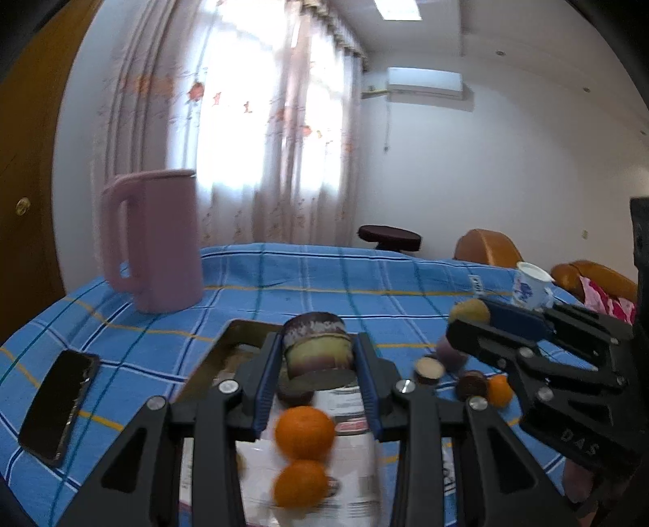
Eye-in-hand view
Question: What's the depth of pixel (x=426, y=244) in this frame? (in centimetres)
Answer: Its depth is about 244.7 centimetres.

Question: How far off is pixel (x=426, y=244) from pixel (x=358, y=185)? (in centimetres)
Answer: I'd say 97.9 centimetres.

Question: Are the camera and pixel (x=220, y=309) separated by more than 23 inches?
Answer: no

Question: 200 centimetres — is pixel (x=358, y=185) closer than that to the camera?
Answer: no

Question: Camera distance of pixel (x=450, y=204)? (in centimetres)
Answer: Roughly 222.7 centimetres from the viewpoint.

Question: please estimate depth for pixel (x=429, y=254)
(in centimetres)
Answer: About 245.1 centimetres from the camera.

